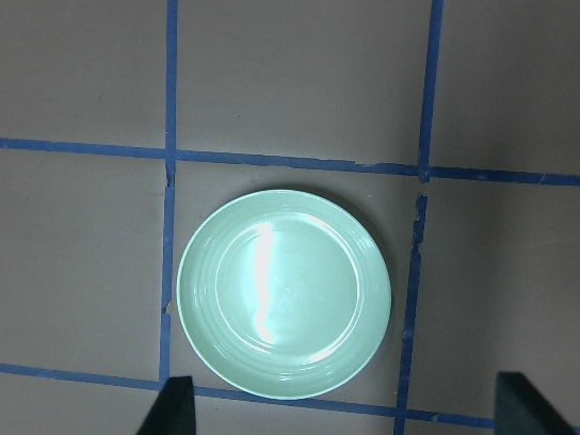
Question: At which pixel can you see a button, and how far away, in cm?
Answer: I can't tell, because I don't see any button.

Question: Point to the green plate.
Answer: [285, 292]

